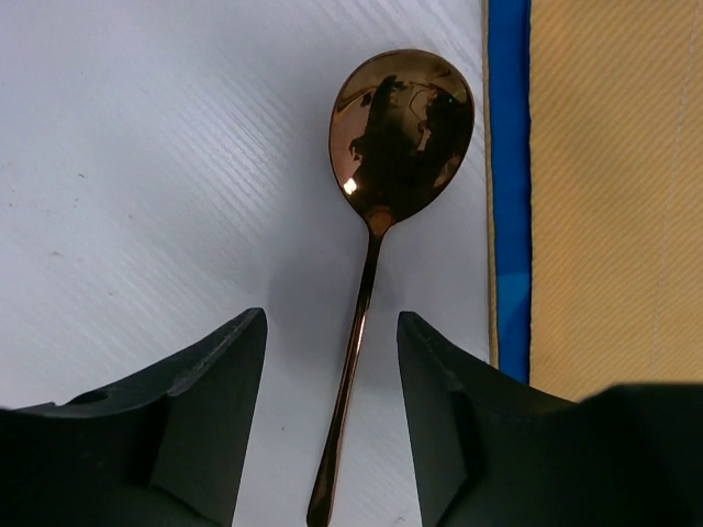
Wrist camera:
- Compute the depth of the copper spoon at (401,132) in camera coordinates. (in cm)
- Approx. 11.4 centimetres.
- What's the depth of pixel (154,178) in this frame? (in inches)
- Approx. 5.6 inches.
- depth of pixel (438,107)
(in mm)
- Approx. 109 millimetres.
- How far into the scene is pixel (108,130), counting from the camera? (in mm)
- Approx. 138 millimetres.
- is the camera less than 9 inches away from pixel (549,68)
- Yes.
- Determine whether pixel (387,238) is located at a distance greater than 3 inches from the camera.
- Yes.
